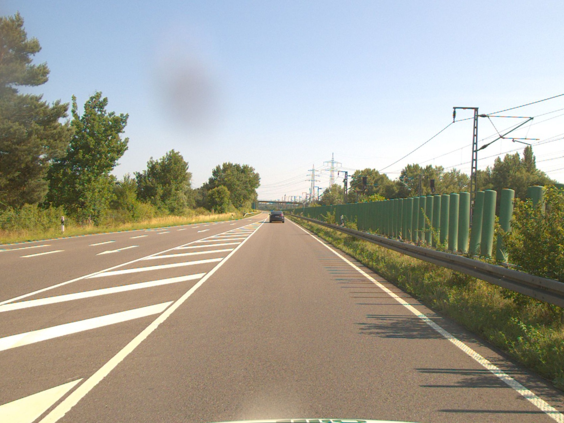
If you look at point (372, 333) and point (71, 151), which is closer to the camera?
point (372, 333)

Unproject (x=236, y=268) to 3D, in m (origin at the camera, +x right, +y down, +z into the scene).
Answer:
(-1.18, 1.43, 14.96)

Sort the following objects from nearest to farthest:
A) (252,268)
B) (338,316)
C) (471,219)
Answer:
(338,316) → (471,219) → (252,268)

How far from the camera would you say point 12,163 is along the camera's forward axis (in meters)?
31.0

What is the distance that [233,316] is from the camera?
8306 millimetres

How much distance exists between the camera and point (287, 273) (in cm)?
1402

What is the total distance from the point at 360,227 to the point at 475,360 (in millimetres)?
20656

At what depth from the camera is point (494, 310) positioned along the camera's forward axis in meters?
8.55

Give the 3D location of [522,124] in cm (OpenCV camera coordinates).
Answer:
(1562, -539, 3669)

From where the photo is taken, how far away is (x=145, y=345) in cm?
643

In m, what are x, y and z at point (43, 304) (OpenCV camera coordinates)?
(-3.76, 1.41, 9.07)

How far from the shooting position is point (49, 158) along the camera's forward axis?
109ft

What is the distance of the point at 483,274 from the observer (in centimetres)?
959

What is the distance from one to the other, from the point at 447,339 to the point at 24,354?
4798mm

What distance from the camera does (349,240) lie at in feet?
85.8

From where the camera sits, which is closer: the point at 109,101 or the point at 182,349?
the point at 182,349

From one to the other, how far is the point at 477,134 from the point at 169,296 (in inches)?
1224

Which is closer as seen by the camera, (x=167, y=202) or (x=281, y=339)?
(x=281, y=339)

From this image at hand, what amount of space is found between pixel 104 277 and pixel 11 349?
6.50 m

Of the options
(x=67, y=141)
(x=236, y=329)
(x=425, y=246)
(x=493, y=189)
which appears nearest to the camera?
(x=236, y=329)

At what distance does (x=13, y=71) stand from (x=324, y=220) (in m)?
25.5

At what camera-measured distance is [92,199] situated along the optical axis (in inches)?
1615

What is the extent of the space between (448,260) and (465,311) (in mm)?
3805
